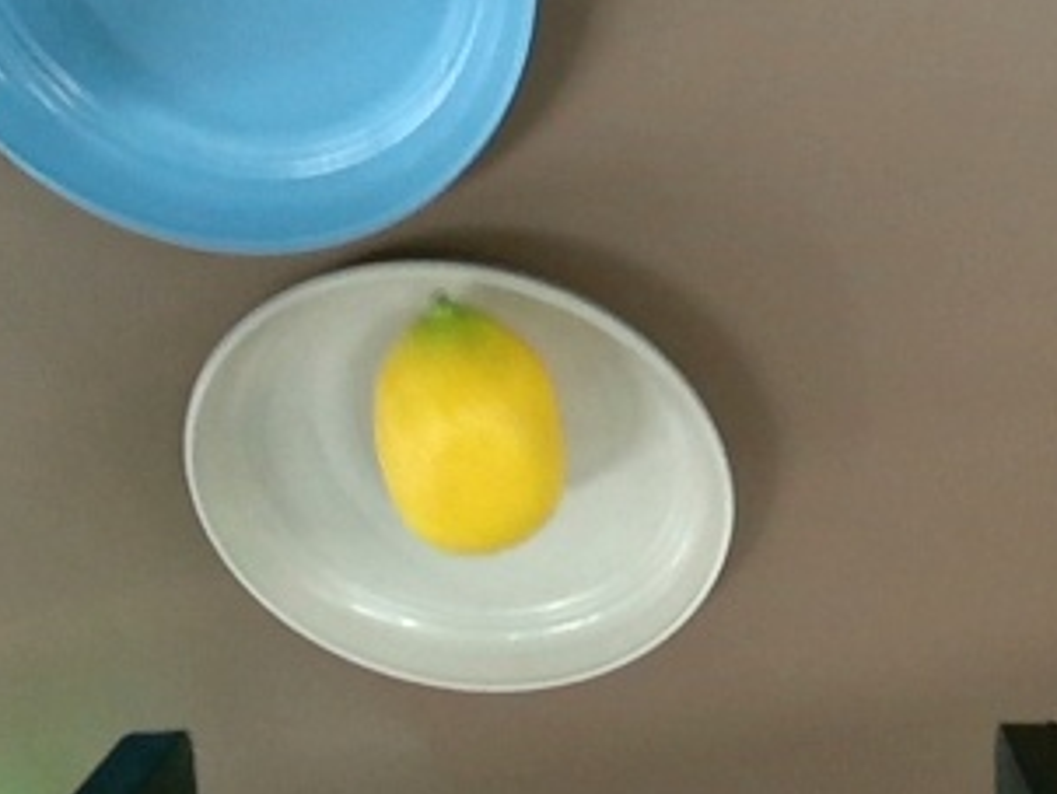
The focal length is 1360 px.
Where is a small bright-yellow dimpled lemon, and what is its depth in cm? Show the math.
Pixel: (467, 431)
Edge pixels: (470, 306), (470, 550)
Apparent size = 550 - 306 = 244 px
Physical size ~ 7.8 cm
Depth = focal length * physical size / apparent size = 1360 * 7.8 / 244 = 43.5 cm
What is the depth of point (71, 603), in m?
0.540
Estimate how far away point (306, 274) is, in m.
0.455
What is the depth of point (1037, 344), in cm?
45.4
